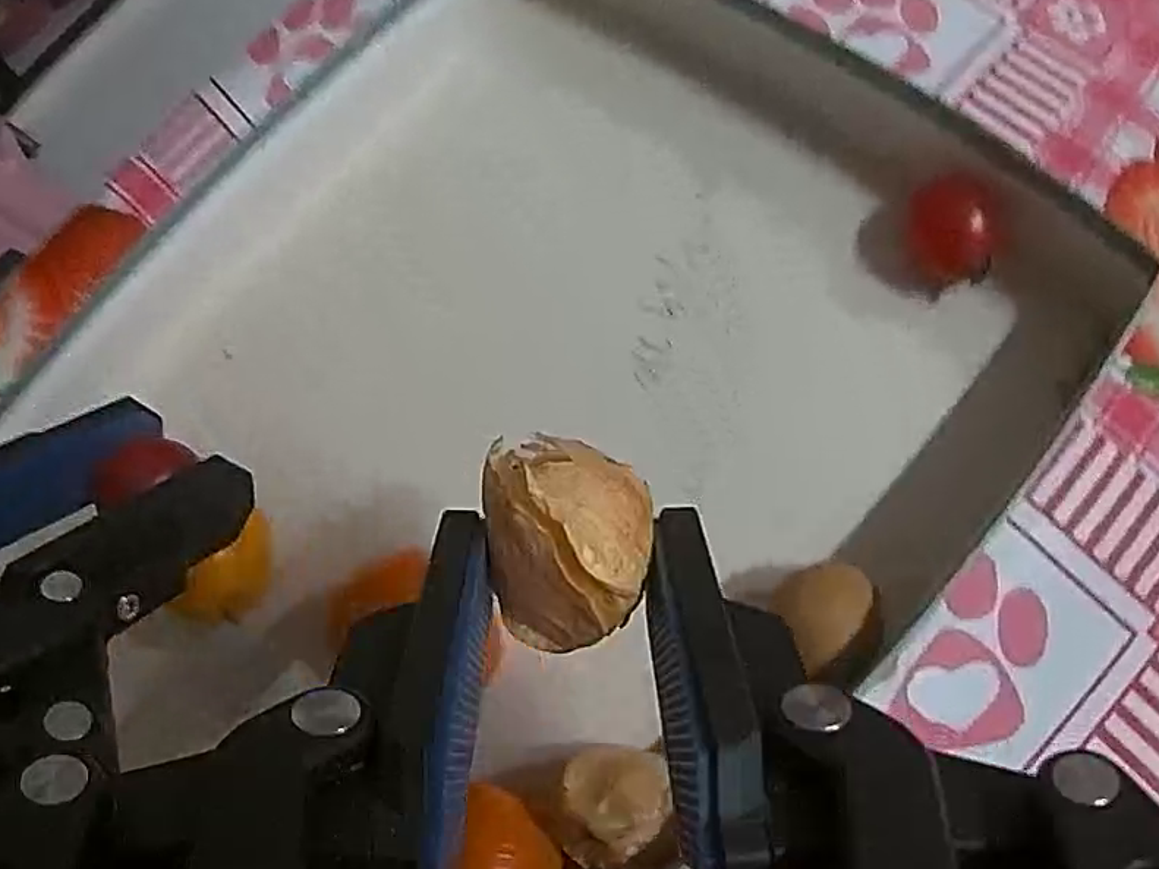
Operator: From the camera's viewpoint, does the cherry tomato near (x=947, y=229) sit closer or farther than the papery tan husked fruit near (x=564, y=506)?
Robot: Farther
Operator: one word, left or right: which side of the cherry tomato near (x=947, y=229) is the papery tan husked fruit near (x=564, y=506) on in the picture?
Robot: Left
Operator: To place the cherry tomato near (x=947, y=229) at the papery tan husked fruit near (x=564, y=506), would a person move it down or up in the picture?
Robot: Down
Operator: Is the gripper opening of 1 centimeter wide enough to fit around the papery tan husked fruit near (x=564, y=506)?
Robot: No
